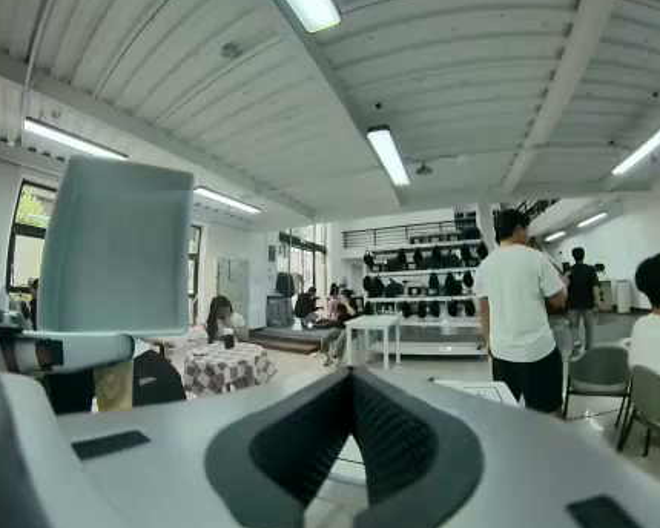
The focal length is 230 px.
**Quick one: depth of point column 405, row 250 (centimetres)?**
371.1 cm.

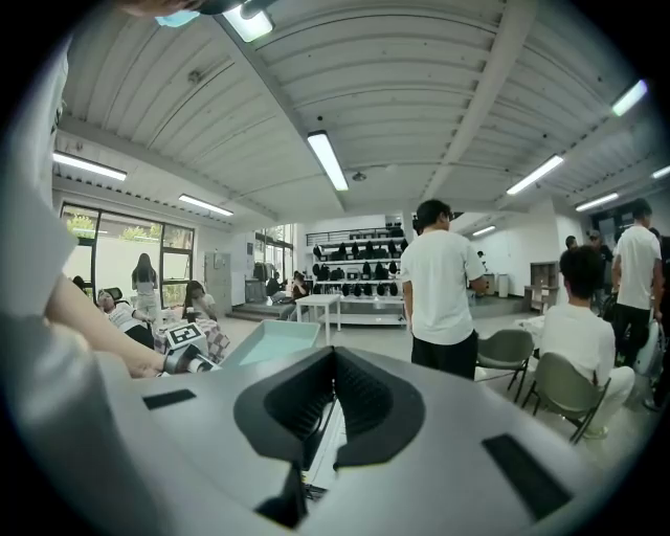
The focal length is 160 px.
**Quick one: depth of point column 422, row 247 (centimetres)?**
88.4 cm.

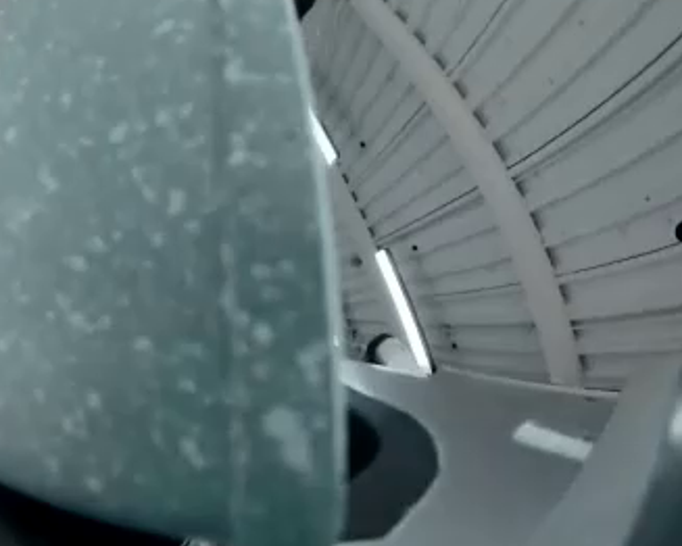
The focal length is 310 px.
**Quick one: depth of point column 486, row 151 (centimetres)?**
214.8 cm.

